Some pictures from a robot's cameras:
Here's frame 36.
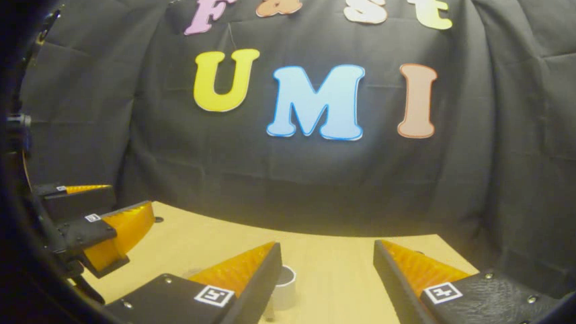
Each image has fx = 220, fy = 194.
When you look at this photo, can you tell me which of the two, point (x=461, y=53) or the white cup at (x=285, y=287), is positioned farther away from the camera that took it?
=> point (x=461, y=53)
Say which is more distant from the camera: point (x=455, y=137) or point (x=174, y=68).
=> point (x=174, y=68)
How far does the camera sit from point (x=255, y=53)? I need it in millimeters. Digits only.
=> 828
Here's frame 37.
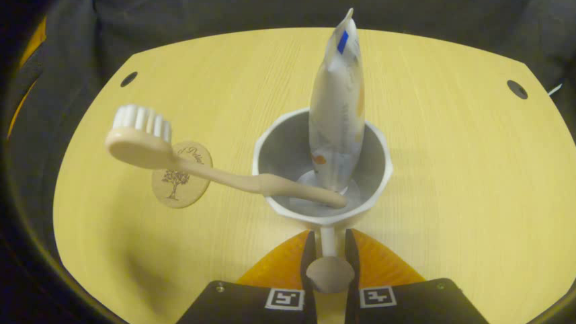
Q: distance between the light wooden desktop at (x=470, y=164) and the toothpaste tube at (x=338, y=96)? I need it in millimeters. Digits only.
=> 208
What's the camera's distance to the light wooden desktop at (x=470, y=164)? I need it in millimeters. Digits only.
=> 182
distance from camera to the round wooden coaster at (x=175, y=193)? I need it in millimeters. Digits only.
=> 225
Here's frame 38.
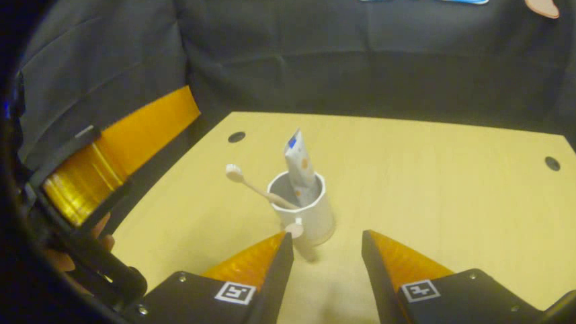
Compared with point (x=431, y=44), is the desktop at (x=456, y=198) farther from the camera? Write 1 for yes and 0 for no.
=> 0
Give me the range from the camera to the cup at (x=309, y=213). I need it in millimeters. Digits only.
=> 252
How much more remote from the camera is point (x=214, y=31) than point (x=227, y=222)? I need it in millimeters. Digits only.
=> 298
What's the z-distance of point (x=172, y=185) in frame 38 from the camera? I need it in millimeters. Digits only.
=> 500
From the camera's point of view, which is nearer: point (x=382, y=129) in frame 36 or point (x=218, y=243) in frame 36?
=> point (x=218, y=243) in frame 36
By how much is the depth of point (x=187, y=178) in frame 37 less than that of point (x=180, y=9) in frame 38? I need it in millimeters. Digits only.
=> 430
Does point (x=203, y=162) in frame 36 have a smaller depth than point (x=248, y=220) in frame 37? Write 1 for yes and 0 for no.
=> 0
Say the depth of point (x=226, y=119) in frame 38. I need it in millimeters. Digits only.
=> 718
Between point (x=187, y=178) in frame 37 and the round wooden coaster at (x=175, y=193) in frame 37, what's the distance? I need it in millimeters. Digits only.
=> 25
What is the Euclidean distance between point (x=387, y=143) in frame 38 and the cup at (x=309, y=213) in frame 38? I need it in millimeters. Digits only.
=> 308
